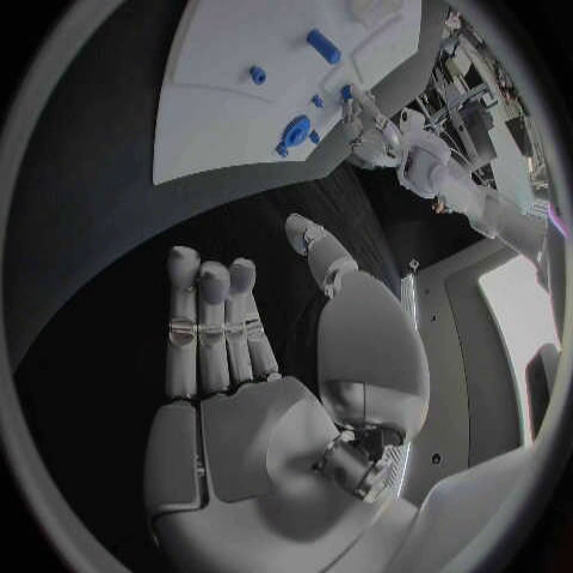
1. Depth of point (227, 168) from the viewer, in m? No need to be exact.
Approximately 0.24m.
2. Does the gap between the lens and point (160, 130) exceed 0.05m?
Yes
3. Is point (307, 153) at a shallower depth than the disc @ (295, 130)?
No
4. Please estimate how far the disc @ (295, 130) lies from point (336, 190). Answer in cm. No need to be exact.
My estimate is 161cm.
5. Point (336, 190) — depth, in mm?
Close to 1614mm.
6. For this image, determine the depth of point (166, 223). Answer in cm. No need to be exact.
It's roughly 23cm from the lens.
